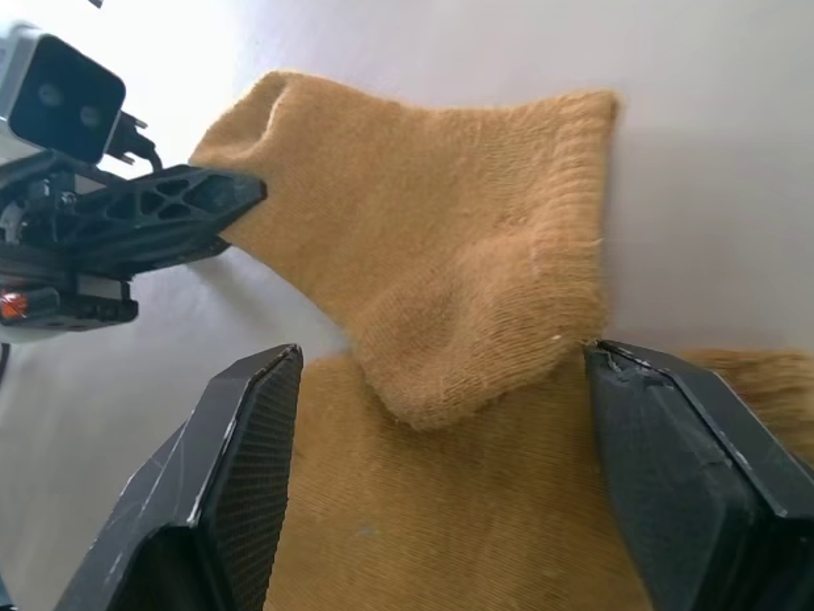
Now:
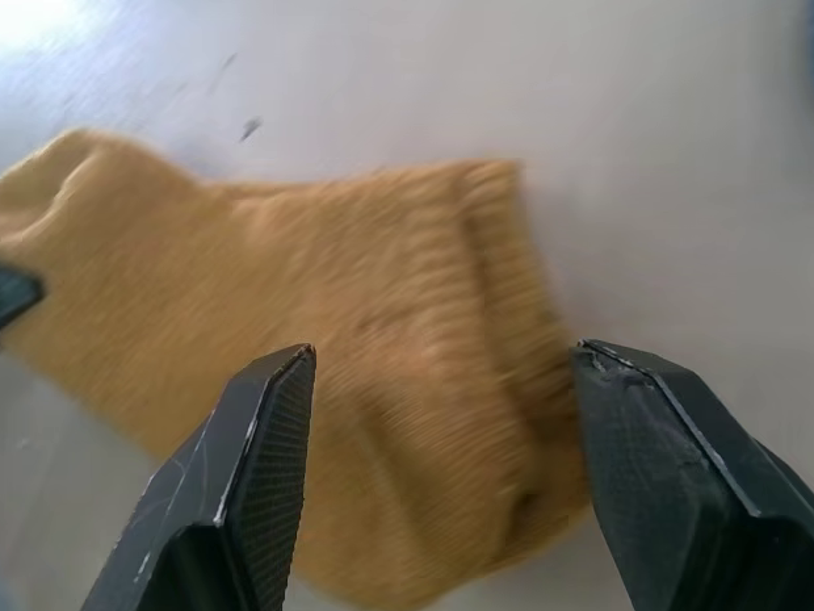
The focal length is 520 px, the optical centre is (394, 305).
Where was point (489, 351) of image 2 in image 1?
moved
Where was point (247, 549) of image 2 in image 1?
on the gripper
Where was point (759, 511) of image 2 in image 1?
on the gripper
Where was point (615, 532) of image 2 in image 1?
on the gripper
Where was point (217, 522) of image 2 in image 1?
on the gripper
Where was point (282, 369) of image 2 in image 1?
on the gripper
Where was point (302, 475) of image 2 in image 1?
on the gripper
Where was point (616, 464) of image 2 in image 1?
on the gripper
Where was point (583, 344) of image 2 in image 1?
on the gripper
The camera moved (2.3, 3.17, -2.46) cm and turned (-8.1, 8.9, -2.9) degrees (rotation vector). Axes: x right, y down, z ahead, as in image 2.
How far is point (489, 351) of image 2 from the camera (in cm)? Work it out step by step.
Same point in image 1: it moved, so can't triangulate
Depth by eye ≈ 10.2 cm
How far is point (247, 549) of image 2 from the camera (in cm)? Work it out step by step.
Same point in image 1: it moves with the camera, so can't triangulate
Depth by eye ≈ 6.1 cm
